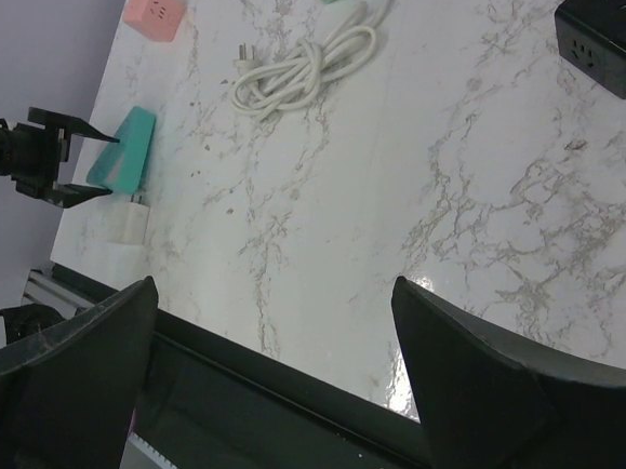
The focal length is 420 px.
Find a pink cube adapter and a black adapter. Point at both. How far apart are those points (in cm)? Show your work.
Pink cube adapter: at (154, 12), depth ≈ 62.4 cm
Black adapter: at (590, 18), depth ≈ 26.0 cm
Offset across the image ≈ 42.5 cm
Depth offset = 62.4 - 26.0 = 36.4 cm
Distance = √(offset across the image² + depth offset²) = √(42.5² + 36.4²) = 56.0 cm
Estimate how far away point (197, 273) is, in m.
0.514
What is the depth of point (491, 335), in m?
0.093
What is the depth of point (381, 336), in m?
0.359
